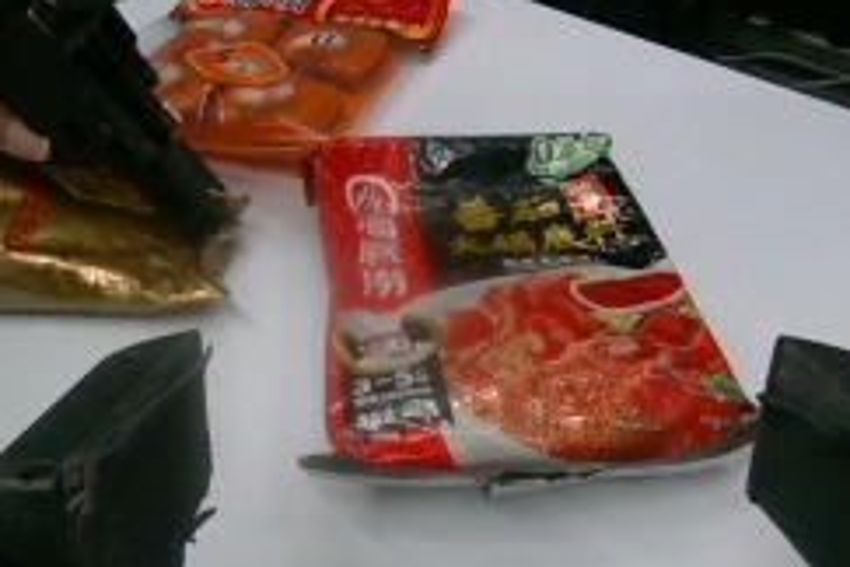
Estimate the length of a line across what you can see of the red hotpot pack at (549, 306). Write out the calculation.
Actual size ≈ 13.4 cm
Edges: (330, 306), (694, 306)
Size in pixels = 694 − 330 = 364 px
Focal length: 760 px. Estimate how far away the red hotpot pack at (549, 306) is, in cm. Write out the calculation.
Depth = focal length × actual size / size in pixels = 760 × 13.4 / 364 = 28.0 cm
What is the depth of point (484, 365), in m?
0.241
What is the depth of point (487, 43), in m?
0.509
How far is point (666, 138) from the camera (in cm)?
42.3
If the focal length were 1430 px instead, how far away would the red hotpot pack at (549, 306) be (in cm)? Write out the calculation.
Depth = focal length × actual size / size in pixels = 1430 × 13.4 / 364 = 52.6 cm
